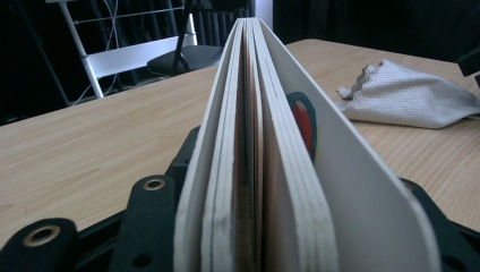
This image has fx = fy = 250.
Prompt: Determine whether the surface at (77, 161) is located at a distance greater than 15 cm from the camera. Reply YES or NO.
Response: YES

Prompt: Identify the one closer to the camera: the surface at (463, 182) or the surface at (406, 102).
Response: the surface at (463, 182)

Prompt: is the camera less than 370 cm away from the surface at (80, 56)
Reply YES or NO.
Response: YES

Prompt: I need the actual distance from the surface at (17, 48) to the surface at (119, 29), not the on-screen one. A rough figure will do.
Response: 65 cm

Prompt: Of the surface at (119, 29) and the surface at (51, 23), which has the smaller depth?
Response: the surface at (51, 23)

